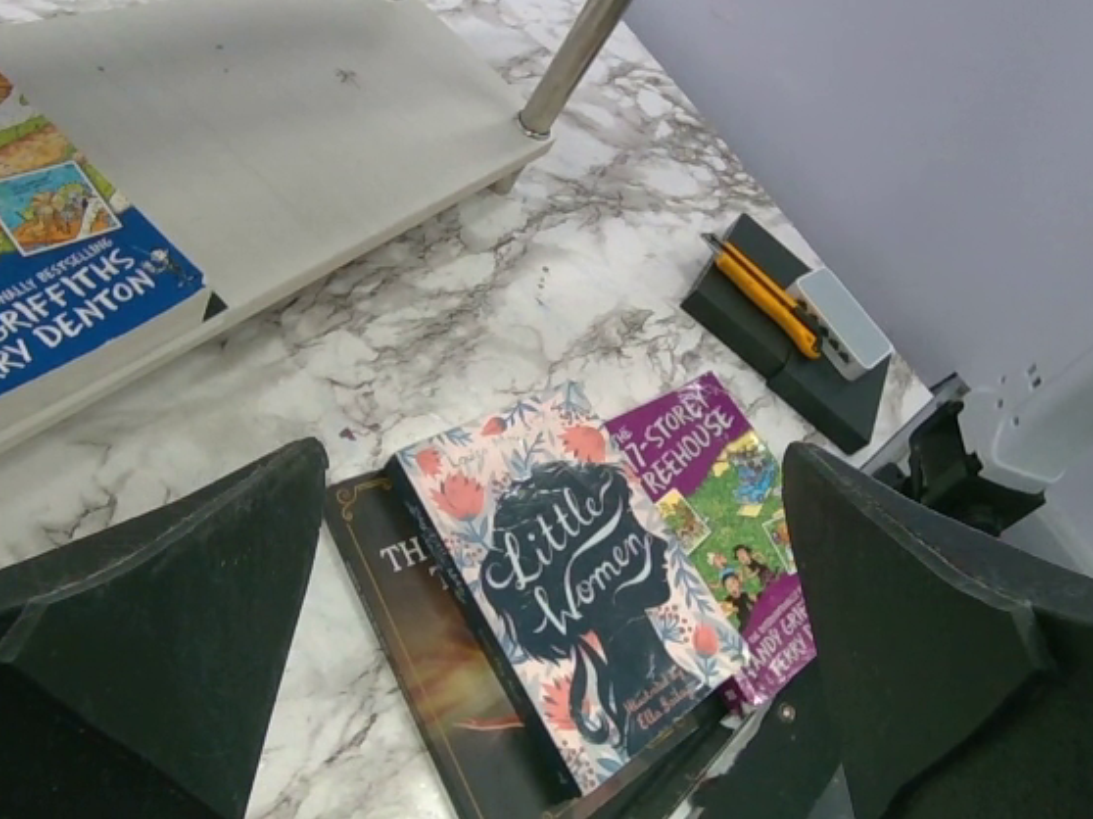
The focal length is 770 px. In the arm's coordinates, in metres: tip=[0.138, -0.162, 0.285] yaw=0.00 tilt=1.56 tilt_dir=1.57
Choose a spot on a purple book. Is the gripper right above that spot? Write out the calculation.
Purple book: at (710, 475)
Going straight down, the gripper lands at: (268, 752)
Error right in the image: about 0.241 m
Error up in the image: about 0.197 m
Image right, in the arm's axes = (cos(yaw), sin(yaw)) = (cos(0.00), sin(0.00)) = (1.000, 0.000)
Image up, in the arm's axes = (-sin(yaw), cos(yaw)) = (0.000, 1.000)
Move = error right * image right + error up * image up = 0.241 * (1.000, 0.000) + 0.197 * (0.000, 1.000) = (0.241, 0.197) m
Goal = tip + move = (0.138, -0.162) + (0.241, 0.197) = (0.379, 0.035) m
Distance to move = sqrt(0.241^2 + 0.197^2) = 0.311 m
Lined up (within 0.02 m)? 0.311 >= 0.02, so no
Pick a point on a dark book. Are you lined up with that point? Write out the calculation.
Dark book: at (492, 769)
Going straight down, the gripper lands at: (268, 752)
Error right in the image: about 0.104 m
Error up in the image: about 0.003 m
Image right, in the arm's axes = (cos(yaw), sin(yaw)) = (cos(0.00), sin(0.00)) = (1.000, 0.000)
Image up, in the arm's axes = (-sin(yaw), cos(yaw)) = (0.000, 1.000)
Move = error right * image right + error up * image up = 0.104 * (1.000, 0.000) + 0.003 * (0.000, 1.000) = (0.104, 0.003) m
Goal = tip + move = (0.138, -0.162) + (0.104, 0.003) = (0.242, -0.159) m
Distance to move = sqrt(0.104^2 + 0.003^2) = 0.104 m
Lined up (within 0.02 m)? 0.104 >= 0.02, so no
